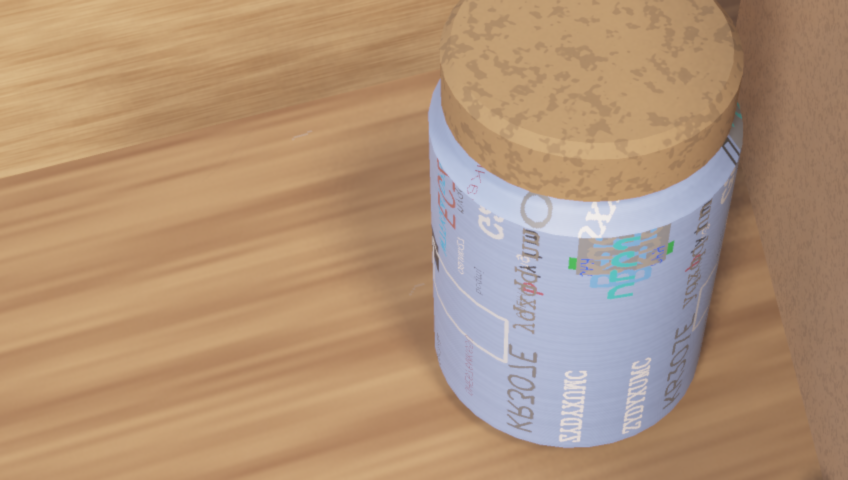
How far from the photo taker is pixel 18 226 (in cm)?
37.4

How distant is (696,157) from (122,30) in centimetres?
59.9

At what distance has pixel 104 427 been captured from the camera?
1.100 ft

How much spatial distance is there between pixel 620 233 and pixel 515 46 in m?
0.039

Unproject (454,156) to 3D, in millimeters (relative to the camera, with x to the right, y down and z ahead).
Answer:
(6, -16, 279)

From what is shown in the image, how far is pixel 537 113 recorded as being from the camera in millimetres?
261

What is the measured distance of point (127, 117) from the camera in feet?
2.832

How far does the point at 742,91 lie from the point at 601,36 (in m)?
0.114

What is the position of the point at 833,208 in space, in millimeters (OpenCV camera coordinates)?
(83, -6, 304)

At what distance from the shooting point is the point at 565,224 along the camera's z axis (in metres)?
0.268

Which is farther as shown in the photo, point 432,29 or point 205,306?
point 432,29

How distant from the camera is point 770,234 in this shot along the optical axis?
356mm

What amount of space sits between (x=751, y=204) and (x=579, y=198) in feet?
0.401

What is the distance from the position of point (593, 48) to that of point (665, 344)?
6.6 centimetres

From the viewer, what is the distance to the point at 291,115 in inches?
15.65

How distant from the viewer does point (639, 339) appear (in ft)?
0.969

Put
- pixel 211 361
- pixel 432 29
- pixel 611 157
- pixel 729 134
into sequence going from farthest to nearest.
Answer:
pixel 432 29 > pixel 211 361 > pixel 729 134 > pixel 611 157

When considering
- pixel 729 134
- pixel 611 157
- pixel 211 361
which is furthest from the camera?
pixel 211 361

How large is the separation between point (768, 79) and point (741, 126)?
7.0cm

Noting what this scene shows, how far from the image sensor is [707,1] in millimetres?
279

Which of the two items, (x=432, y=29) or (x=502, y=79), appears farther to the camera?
(x=432, y=29)

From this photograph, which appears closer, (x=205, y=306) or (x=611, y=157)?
(x=611, y=157)

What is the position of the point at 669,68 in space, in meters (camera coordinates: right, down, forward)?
(0.044, -0.031, 0.267)
